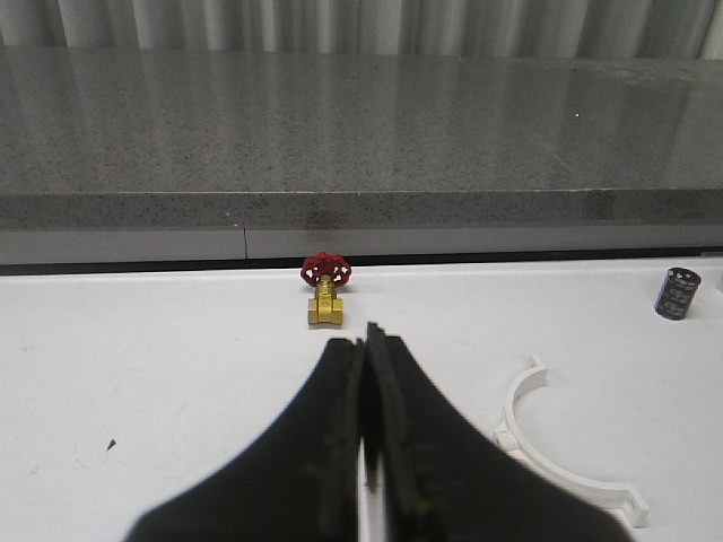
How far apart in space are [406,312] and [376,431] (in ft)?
1.51

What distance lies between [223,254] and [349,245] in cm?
13.9

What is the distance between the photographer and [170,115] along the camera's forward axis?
0.74 m

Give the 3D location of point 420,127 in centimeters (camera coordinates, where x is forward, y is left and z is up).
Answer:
(73.5, -7.7, 15.8)

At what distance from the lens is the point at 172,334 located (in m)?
0.52

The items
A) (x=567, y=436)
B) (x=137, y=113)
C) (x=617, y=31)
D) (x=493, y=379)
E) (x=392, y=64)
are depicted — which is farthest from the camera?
(x=617, y=31)

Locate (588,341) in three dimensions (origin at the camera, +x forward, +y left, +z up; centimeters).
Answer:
(52.3, -21.2, -9.0)

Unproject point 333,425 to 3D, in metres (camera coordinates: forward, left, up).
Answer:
(0.084, 0.004, -0.027)

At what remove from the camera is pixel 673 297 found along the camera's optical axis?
543 mm

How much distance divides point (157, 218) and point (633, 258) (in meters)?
0.53

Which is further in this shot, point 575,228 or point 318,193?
point 575,228

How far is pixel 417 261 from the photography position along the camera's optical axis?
0.64 meters

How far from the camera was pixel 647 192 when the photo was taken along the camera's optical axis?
1.959 feet

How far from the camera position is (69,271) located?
600 mm

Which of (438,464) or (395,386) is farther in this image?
(395,386)

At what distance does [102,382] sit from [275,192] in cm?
23.2

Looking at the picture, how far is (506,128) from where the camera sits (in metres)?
0.74

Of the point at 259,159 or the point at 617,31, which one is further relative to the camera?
the point at 617,31

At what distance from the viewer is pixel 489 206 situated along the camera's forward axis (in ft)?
1.93

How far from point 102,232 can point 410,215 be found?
32.2 centimetres

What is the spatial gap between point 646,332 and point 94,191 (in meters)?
0.55

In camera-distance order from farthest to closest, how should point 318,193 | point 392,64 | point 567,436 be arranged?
point 392,64 > point 318,193 > point 567,436

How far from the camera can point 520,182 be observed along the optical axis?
59.6cm
